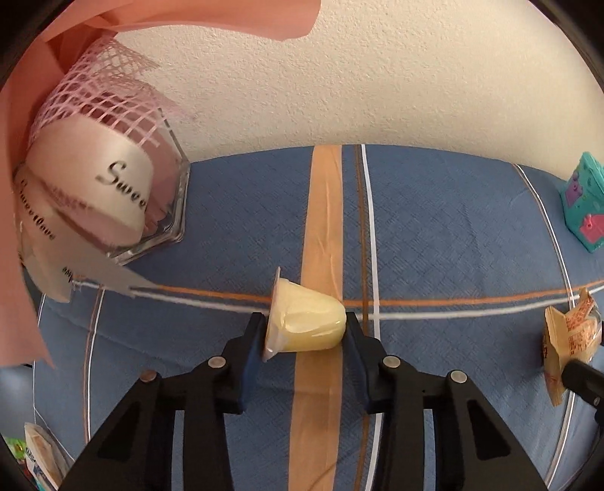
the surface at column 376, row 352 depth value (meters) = 0.085
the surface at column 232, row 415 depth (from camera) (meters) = 0.104
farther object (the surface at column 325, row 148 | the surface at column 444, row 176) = surface at column 325, row 148
